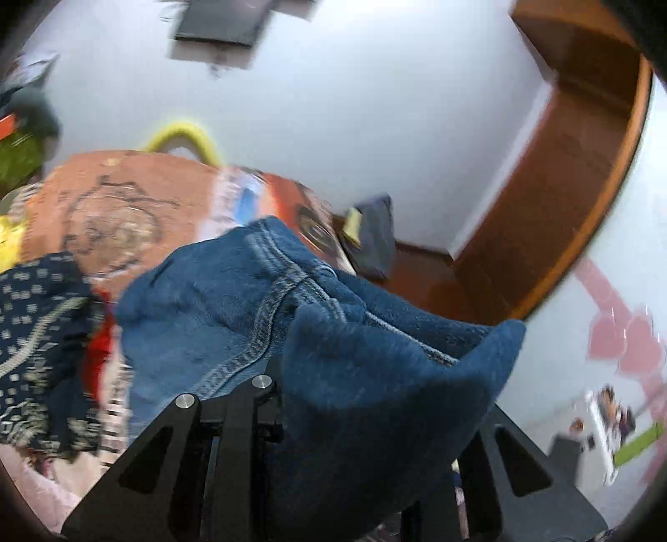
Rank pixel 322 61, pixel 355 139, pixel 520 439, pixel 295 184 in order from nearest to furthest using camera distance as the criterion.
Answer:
pixel 520 439 → pixel 295 184 → pixel 322 61 → pixel 355 139

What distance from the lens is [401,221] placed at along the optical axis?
1.73 meters

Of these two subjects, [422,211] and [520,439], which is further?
[422,211]

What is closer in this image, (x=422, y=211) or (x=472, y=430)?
(x=472, y=430)

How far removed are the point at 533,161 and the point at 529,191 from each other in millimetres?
244

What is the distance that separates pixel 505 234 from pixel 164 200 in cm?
198.9

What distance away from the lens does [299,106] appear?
1048mm

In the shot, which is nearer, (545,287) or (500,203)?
(545,287)

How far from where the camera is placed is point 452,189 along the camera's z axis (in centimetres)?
163.3

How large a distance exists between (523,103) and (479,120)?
0.52m

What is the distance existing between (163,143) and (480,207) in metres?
2.19

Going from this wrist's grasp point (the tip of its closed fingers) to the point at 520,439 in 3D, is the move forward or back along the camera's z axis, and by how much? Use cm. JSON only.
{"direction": "back", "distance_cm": 8.7}

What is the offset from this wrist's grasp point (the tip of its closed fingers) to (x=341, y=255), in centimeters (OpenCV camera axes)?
(1.8, -6.8, 50.3)

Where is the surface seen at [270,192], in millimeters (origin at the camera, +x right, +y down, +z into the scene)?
(-148, -176, 562)

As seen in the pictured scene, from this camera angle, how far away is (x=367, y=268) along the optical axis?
56.36 inches

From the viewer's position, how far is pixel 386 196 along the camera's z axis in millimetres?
1415

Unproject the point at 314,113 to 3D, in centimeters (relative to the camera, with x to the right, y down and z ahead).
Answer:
(-9.9, -76.3, 109.4)

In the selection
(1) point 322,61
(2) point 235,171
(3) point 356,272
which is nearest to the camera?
(2) point 235,171

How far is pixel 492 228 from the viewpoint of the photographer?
5.576 feet

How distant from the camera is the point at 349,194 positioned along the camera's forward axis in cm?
147.6

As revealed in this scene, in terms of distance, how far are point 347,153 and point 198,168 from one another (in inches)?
37.21

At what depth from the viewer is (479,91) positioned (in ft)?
3.70

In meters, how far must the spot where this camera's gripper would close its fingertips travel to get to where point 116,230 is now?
0.47

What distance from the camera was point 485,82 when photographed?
1.08 meters

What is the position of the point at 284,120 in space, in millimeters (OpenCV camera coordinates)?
(-241, -720, 1082)

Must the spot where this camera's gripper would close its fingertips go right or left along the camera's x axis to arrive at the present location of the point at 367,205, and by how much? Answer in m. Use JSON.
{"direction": "right", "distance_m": 0.188}

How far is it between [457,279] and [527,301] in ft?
3.63
